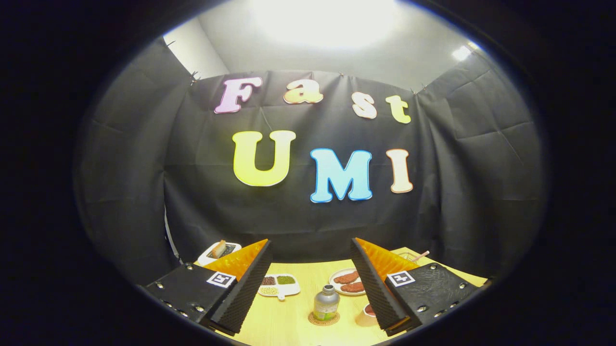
The segment joining the surface at (265, 192) and the surface at (327, 153) has a length of 36.2 cm.
The picture puts the surface at (265, 192) at a depth of 68.5 cm.
The surface at (194, 123) appears at a camera distance of 65.2 cm.
The range from the camera to the surface at (377, 182) is 79.4 cm.
